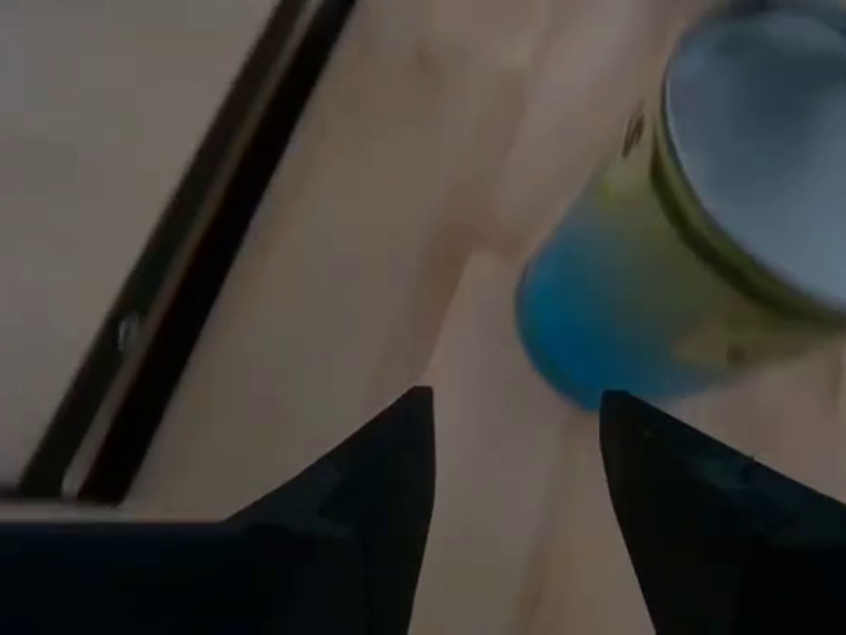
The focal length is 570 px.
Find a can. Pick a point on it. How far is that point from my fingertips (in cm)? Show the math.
Where the fingertips would meet: at (529, 422), depth ~ 11.0 cm
Can: at (786, 221), depth ~ 9.7 cm
Ahead = object depth - fingertip depth = 9.7 - 11.0 = -1.3 cm
Right of the fingertips ~ 4.3 cm
Down from the fingertips ~ -3.7 cm
Straight-line distance = sqrt(ahead**2 + right**2 + down**2) = sqrt((-1.3)**2 + 4.3**2 + (-3.7)**2) = 5.8 cm
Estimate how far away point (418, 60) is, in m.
0.213
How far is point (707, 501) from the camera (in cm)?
6.9
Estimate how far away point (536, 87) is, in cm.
22.0
